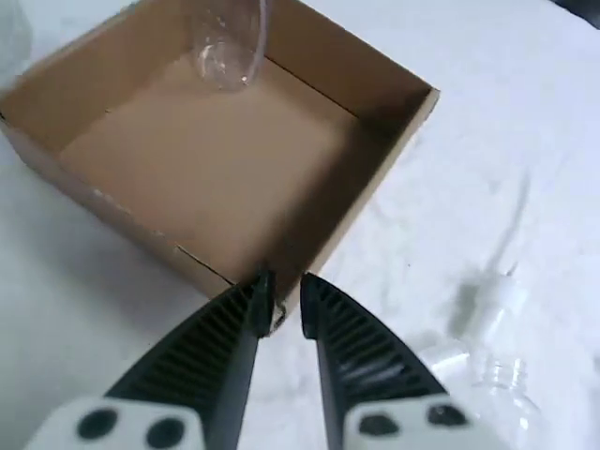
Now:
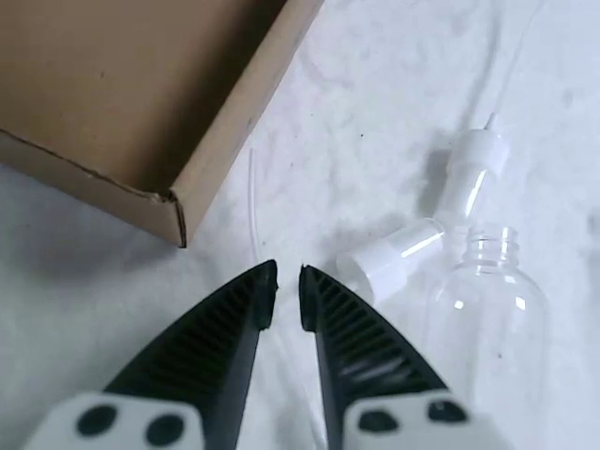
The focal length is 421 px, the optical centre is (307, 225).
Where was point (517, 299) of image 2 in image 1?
[522, 420]
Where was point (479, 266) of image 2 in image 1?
[494, 388]
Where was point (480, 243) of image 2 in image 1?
[496, 368]
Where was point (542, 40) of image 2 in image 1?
[564, 204]
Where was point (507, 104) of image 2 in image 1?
[529, 254]
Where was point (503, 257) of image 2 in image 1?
[514, 383]
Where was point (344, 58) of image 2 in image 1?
[401, 203]
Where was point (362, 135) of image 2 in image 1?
[409, 265]
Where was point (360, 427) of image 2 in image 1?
on the gripper
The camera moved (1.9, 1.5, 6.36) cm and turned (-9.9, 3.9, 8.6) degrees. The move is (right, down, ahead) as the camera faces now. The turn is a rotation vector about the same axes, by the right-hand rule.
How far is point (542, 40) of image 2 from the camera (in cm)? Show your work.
In image 1: (564, 204)
Lens distortion: small
Corrected for the turn = (564, 204) rotated by (9.9, -3.9, -8.6) degrees = (522, 96)
Parallax in y = 96 − 40 = 56 px
Pixels from centre = 96 − 225 = -129 px
Depth = (focal length × move down − pixels from centre × move ahead) / parallax = (421 × 1.5 − (-129) × 6.36) / 56 = (631.5 − (-820.44)) / 56 = 1451.94 / 56 = 25.9 cm
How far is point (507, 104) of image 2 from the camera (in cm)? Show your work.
In image 1: (529, 254)
Lens distortion: small
Corrected for the turn = (529, 254) rotated by (9.9, -3.9, -8.6) degrees = (492, 151)
Parallax in y = 151 − 104 = 47 px
Pixels from centre = 151 − 225 = -74 px
Depth = (focal length × move down − pixels from centre × move ahead) / parallax = (421 × 1.5 − (-74) × 6.36) / 47 = (631.5 − (-470.64)) / 47 = 1102.14 / 47 = 23.4 cm
